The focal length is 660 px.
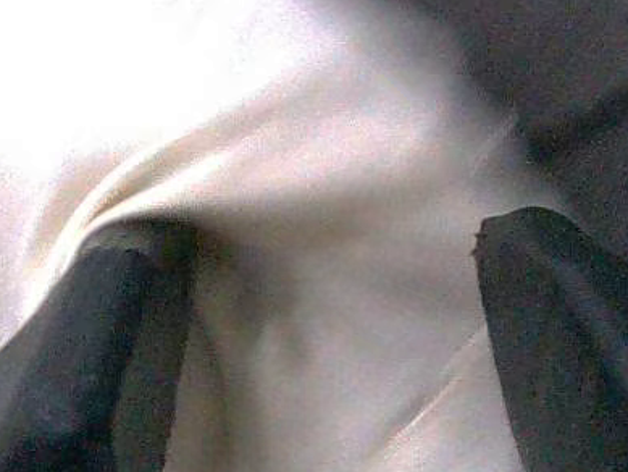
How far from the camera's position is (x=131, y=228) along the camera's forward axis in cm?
8.1

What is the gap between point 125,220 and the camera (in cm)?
8.3

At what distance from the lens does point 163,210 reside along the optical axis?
0.287ft

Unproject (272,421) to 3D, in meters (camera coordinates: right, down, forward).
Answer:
(-0.007, 0.030, 0.107)

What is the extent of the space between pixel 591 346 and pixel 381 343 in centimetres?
4.3

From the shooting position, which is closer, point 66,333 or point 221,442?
point 66,333

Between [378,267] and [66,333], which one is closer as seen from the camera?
[66,333]

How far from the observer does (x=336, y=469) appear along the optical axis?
0.11 m

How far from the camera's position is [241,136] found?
0.09 m

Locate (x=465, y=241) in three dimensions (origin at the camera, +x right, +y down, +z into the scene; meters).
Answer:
(0.023, 0.001, 0.100)

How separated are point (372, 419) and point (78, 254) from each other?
2.19 inches

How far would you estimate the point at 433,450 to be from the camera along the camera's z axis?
0.354 feet

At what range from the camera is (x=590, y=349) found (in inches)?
2.72

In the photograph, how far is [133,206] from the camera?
0.286ft

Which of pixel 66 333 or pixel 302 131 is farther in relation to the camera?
pixel 302 131

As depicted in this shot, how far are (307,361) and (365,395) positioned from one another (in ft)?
0.04

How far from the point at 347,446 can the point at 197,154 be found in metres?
0.05

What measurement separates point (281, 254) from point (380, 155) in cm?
2.1

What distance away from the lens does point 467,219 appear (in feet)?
0.34

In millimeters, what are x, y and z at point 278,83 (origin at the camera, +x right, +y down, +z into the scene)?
(-5, -23, 96)
